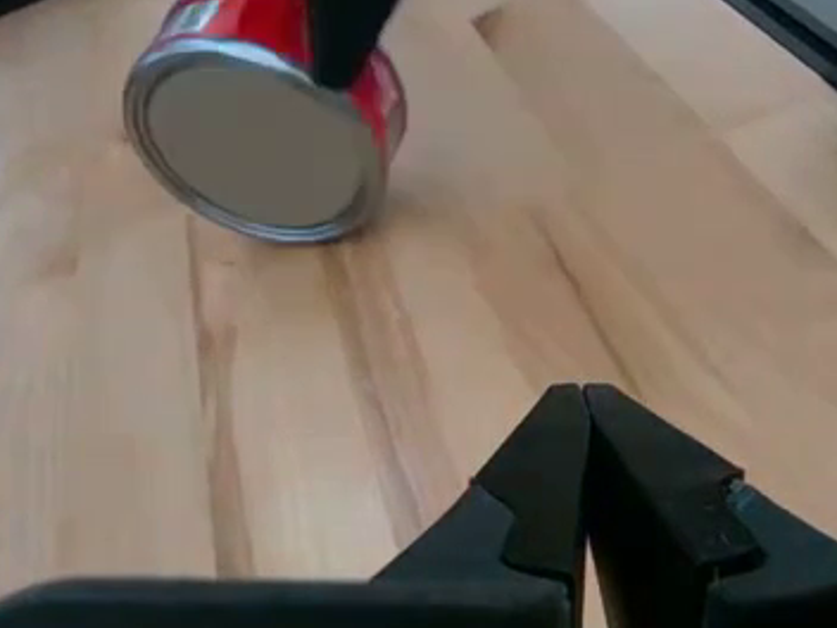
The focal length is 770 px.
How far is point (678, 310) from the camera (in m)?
0.22
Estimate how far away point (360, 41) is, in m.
0.21
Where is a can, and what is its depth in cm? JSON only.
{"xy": [262, 146], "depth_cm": 24.0}
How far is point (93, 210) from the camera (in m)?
0.33
